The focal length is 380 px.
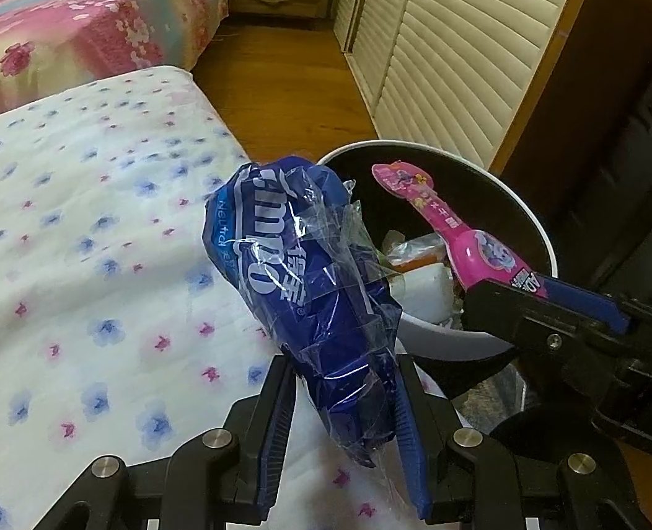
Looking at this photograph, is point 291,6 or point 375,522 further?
point 291,6

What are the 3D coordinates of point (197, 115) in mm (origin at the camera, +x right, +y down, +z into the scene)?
(-106, -121, 290)

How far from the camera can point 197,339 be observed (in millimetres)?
163

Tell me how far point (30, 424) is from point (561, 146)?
2.544 feet

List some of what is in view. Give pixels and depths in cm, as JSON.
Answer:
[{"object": "blue wrapper", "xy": [313, 278], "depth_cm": 10.1}]

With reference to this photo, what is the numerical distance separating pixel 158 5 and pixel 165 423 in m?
0.96

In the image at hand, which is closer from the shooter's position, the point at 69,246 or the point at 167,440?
the point at 167,440

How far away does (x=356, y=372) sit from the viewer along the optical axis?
0.10 m

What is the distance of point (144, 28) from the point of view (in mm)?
654

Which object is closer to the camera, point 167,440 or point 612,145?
point 167,440

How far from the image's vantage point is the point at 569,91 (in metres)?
0.51

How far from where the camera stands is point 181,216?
212 mm

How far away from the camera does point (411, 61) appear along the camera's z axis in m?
1.06

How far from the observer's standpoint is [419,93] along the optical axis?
1.00 metres

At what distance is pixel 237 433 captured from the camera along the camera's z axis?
0.264 feet

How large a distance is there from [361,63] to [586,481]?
72.31 inches

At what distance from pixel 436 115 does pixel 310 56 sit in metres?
1.07

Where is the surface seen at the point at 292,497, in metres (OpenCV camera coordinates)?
(-0.013, 0.087, 0.127)
